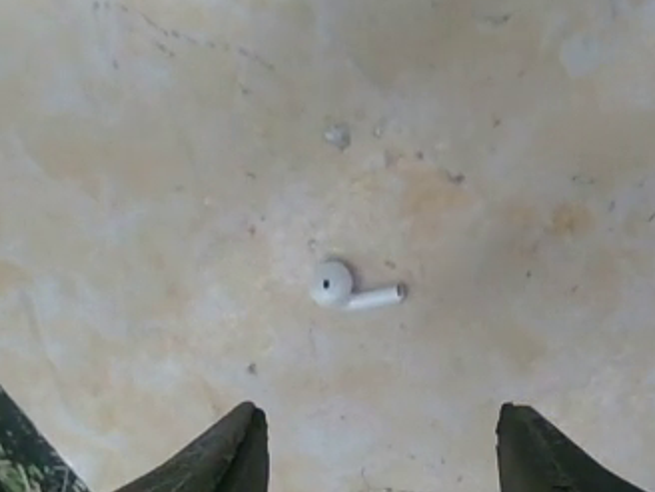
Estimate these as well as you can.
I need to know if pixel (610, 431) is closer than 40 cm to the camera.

yes

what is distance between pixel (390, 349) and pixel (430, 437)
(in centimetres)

roughly 3.6 cm

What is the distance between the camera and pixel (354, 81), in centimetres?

27.3 cm, roughly.

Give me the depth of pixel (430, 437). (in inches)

Its depth is about 11.0 in.

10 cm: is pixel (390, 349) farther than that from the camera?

yes

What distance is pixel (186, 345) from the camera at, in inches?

Pixel (186, 345) sits about 11.6 in away.

